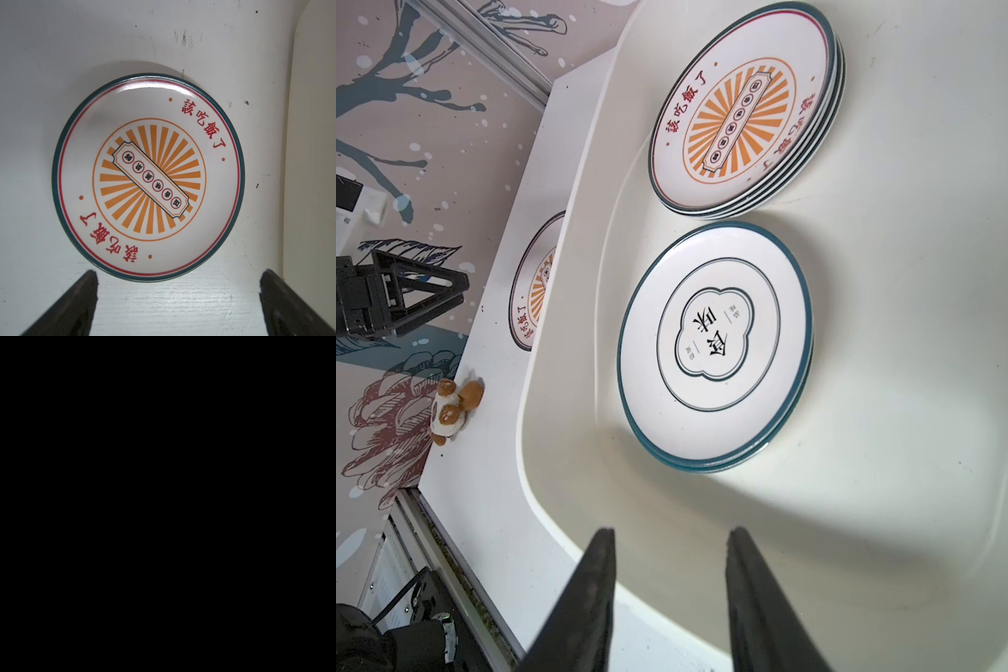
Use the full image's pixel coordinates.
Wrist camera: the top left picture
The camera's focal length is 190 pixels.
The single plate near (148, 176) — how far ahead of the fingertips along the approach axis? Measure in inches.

about 4.3 in

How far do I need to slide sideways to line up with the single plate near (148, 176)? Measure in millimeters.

left: 28 mm

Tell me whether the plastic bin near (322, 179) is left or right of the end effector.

right

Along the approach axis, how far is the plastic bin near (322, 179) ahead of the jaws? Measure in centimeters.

about 9.5 cm

